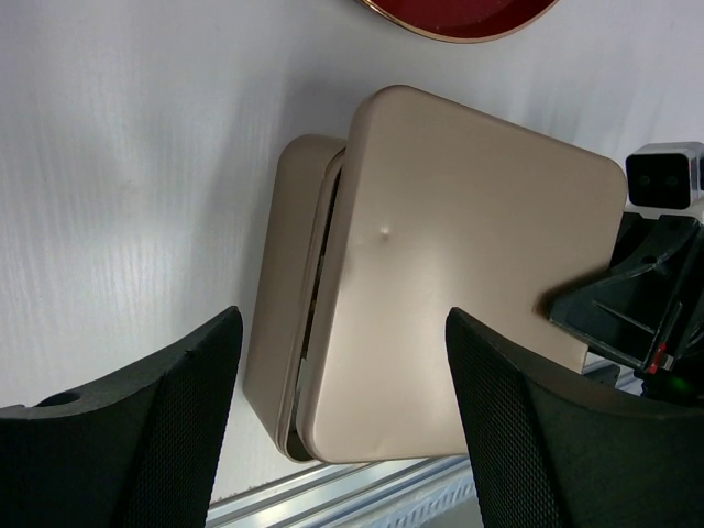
Prompt: how far ahead along the gripper direction is the lid seen at column 465, row 209
a. 158 mm b. 330 mm c. 37 mm d. 76 mm
Response: d.

Prompt: is the lid seen at column 465, row 209 left of the jaws
a. Yes b. No
Response: b.

